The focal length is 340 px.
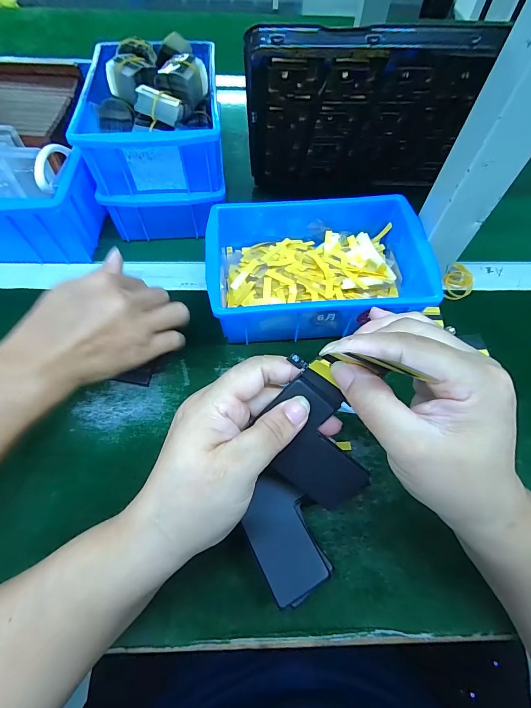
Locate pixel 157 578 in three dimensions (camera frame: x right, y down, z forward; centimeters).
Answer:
(-5.2, 10.9, 16.3)

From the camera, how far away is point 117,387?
307 mm

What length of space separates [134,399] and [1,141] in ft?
1.046

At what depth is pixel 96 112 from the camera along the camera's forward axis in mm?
332

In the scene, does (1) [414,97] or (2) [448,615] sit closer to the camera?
(2) [448,615]

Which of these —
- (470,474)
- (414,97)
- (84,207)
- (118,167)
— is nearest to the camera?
(470,474)

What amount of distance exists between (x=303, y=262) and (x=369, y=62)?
0.519 feet

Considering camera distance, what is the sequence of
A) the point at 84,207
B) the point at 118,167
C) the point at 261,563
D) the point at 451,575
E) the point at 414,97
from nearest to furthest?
the point at 261,563, the point at 451,575, the point at 414,97, the point at 118,167, the point at 84,207

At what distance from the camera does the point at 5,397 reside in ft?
0.688

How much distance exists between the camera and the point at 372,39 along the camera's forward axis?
0.219m

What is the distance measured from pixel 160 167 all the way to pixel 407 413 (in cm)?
31.8

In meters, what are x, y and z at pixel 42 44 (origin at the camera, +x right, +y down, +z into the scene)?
(-0.437, -0.608, 0.664)

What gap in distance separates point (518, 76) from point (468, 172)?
0.058 m

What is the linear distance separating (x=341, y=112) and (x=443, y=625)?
40.8cm

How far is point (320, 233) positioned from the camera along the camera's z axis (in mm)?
368

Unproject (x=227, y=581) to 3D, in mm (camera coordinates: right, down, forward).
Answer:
(-27, 159, 236)

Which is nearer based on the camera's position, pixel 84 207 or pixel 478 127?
pixel 478 127

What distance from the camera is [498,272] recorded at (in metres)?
0.388

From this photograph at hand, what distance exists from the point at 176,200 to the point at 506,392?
1.108 ft

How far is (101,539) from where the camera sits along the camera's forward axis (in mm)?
169

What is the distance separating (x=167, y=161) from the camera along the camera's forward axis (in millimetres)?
323

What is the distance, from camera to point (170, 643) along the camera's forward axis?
22.0 cm
